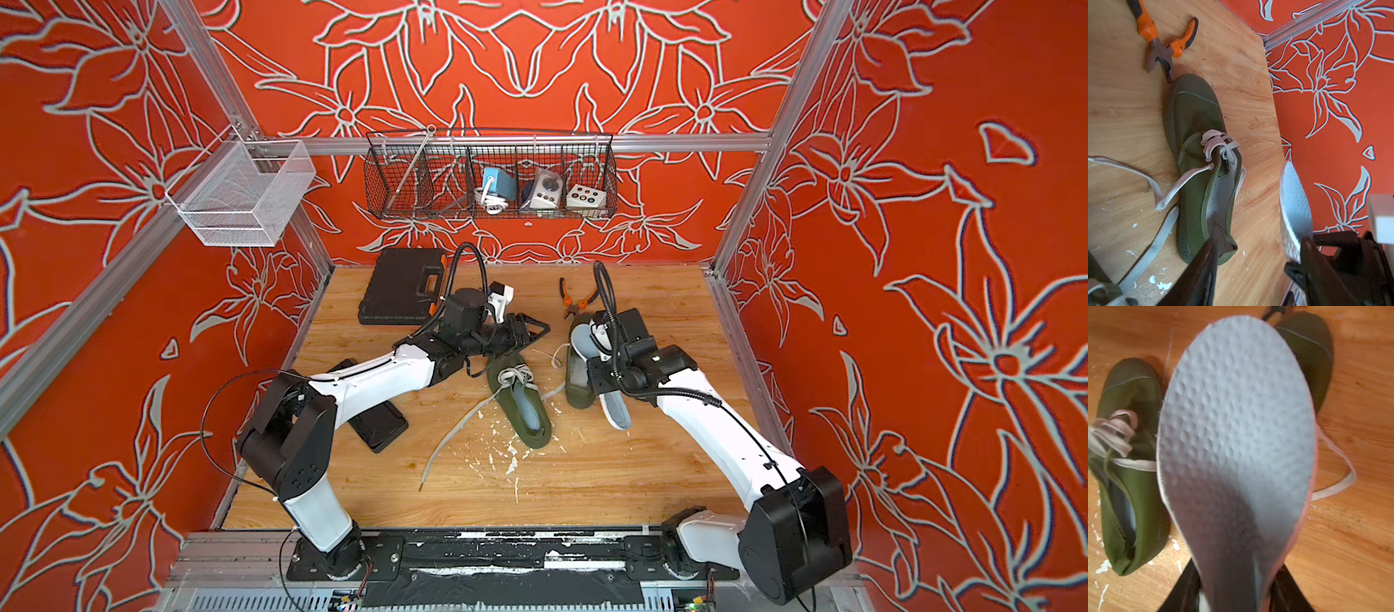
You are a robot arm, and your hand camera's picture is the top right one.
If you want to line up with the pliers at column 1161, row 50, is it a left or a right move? Left.
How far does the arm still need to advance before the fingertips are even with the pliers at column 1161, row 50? 21.5 cm.
